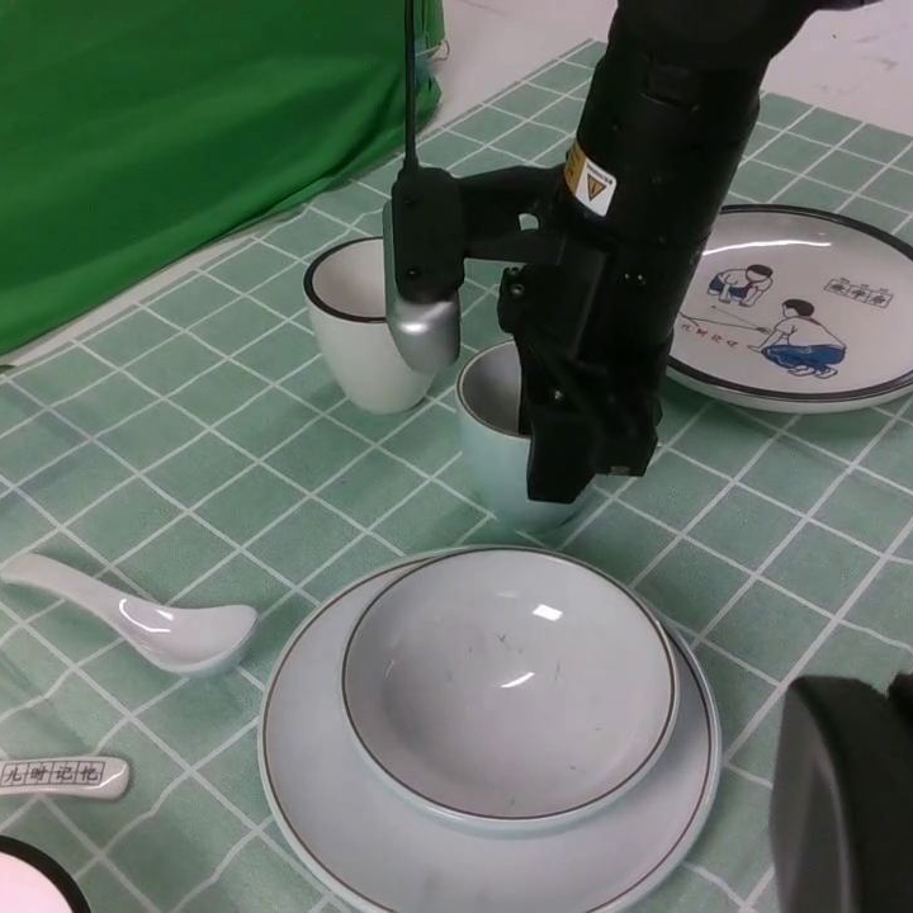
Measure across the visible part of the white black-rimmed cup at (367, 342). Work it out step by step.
Real size ≈ 9.2 cm
Endpoints: (333, 246), (393, 412)
Size in pixels = √((393 − 333)² + (412 − 246)²) = 177 px
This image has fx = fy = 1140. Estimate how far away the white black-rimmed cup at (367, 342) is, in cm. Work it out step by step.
Depth = focal length × real size / size in pixels = 1140 × 9.2 / 177 = 59.3 cm
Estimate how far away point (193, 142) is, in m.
0.72
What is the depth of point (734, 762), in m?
0.46
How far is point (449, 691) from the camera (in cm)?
48.0
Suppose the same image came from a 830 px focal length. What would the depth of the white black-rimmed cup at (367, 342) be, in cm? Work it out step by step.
Depth = focal length × real size / size in pixels = 830 × 9.2 / 177 = 43.1 cm
